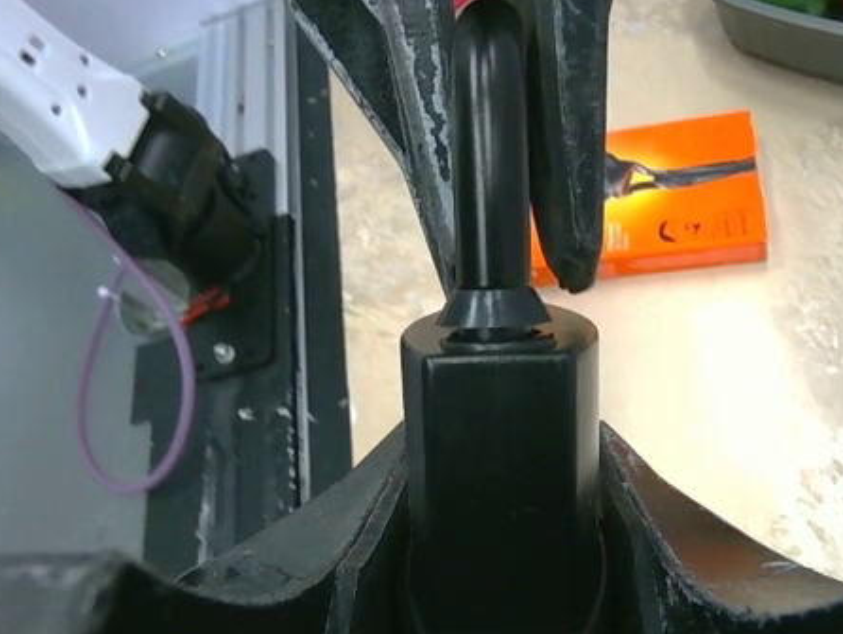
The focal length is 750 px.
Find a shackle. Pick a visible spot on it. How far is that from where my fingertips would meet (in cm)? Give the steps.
Where the fingertips would meet: at (508, 434), depth ≈ 14.9 cm
Shackle: at (496, 163), depth ≈ 8.9 cm
Ahead = object depth - fingertip depth = 8.9 - 14.9 = -6.0 cm
Right of the fingertips ≈ -0.1 cm
Down from the fingertips ≈ -3.9 cm
Distance = sqrt(ahead^2 + right^2 + down^2) = sqrt((-6.0)^2 + (-0.1)^2 + (-3.9)^2) = 7.2 cm
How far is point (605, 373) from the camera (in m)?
0.452
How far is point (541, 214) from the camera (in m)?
0.100
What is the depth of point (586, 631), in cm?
9.1
